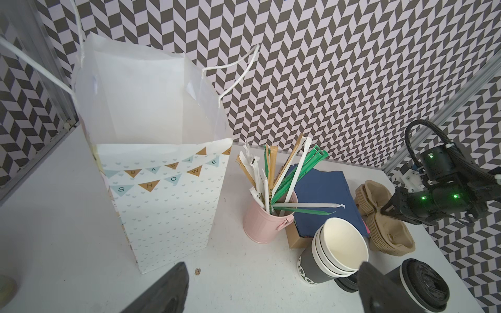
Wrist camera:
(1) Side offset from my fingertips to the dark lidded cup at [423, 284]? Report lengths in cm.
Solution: 30.6cm to the right
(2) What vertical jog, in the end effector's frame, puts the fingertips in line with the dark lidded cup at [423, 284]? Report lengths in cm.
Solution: 25.4cm down
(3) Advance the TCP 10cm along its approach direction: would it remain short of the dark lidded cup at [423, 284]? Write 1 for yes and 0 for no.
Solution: 1
